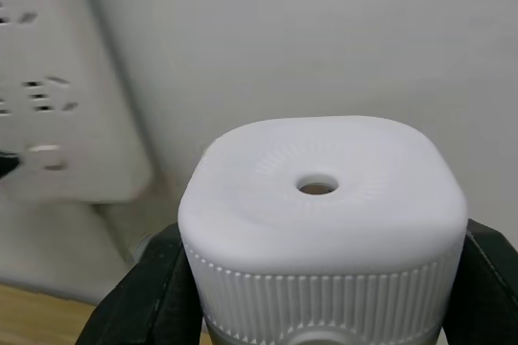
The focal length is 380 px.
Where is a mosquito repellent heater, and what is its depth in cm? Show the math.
Position in the image: (323, 224)
Edges: (190, 262), (460, 252)
Apparent span = √((460 - 190)² + (262 - 252)²) = 270 px
Real span ≈ 4.8 cm
Depth = focal length · real span / apparent span = 380 · 4.8 / 270 = 6.8 cm
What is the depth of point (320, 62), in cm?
18.8
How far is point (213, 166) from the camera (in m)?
0.081
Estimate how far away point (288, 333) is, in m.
0.065
